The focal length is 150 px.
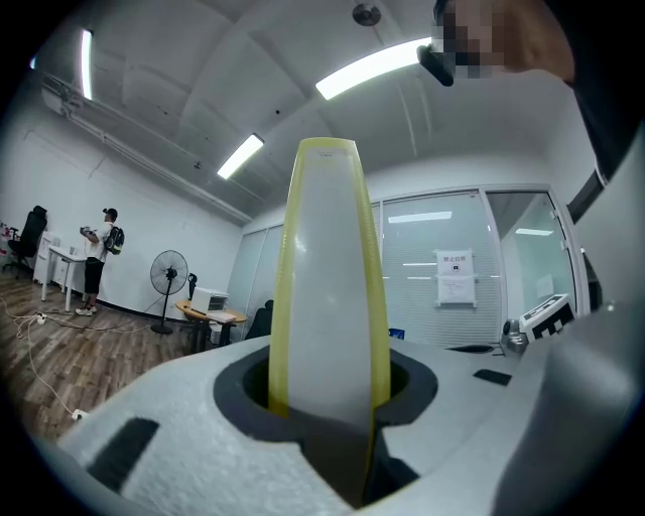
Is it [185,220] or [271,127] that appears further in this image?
[185,220]

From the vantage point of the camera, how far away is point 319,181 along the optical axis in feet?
0.266

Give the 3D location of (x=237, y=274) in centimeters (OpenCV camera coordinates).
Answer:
(-186.1, 39.3, 309.2)

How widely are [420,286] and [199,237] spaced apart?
13.352ft

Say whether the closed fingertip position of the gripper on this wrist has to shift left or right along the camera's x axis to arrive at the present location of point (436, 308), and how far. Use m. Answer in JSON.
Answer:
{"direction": "right", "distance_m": 0.954}

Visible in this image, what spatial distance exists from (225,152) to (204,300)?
2.924m

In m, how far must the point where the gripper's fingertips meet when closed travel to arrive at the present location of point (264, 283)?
2.530

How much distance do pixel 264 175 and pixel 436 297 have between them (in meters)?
3.764

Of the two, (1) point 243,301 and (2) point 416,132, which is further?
(1) point 243,301

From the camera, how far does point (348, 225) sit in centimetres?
7.2

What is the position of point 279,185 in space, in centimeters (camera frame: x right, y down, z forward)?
(-100.8, -170.4, 338.4)

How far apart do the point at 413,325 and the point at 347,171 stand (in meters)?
1.436

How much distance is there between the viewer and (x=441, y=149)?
141.1cm

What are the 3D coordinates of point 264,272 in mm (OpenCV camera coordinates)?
(-984, 272, 2514)

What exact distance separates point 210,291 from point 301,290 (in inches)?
76.68

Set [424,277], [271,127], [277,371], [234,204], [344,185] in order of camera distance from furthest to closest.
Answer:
[234,204] > [271,127] > [424,277] > [344,185] > [277,371]

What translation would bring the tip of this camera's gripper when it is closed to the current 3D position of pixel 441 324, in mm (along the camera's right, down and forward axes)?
(972, 496, 882)

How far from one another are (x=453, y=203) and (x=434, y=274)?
31.18 inches

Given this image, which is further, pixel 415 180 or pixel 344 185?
pixel 415 180

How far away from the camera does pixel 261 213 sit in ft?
11.238

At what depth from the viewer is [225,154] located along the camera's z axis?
98.73 inches

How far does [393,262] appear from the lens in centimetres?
140.8

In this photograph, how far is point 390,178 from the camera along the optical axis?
1.744 meters

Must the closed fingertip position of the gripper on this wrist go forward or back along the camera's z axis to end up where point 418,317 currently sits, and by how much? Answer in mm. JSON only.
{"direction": "forward", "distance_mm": 1007}

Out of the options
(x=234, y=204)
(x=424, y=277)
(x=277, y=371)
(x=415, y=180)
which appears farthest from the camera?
(x=234, y=204)

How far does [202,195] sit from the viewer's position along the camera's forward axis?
8.609 ft

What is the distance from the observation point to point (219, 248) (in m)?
3.208
